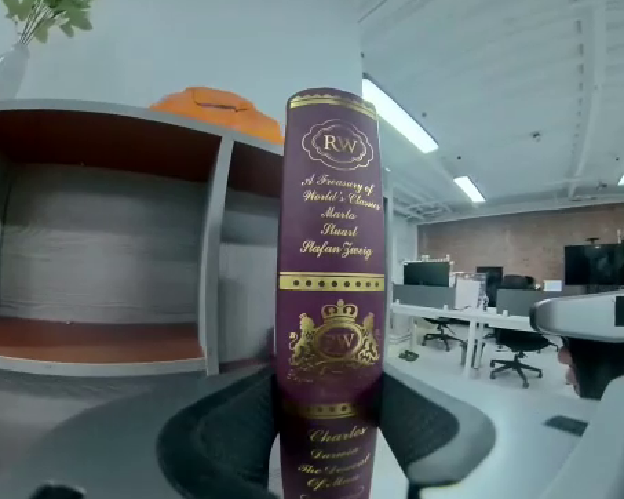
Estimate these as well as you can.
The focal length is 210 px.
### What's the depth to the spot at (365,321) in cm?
about 8.1 centimeters

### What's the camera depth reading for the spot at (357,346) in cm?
about 7.8 centimeters

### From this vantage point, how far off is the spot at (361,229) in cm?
about 8.6 centimeters

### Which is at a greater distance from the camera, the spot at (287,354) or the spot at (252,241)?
the spot at (252,241)

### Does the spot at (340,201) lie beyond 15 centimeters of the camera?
no

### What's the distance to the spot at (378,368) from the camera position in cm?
about 8.1 centimeters

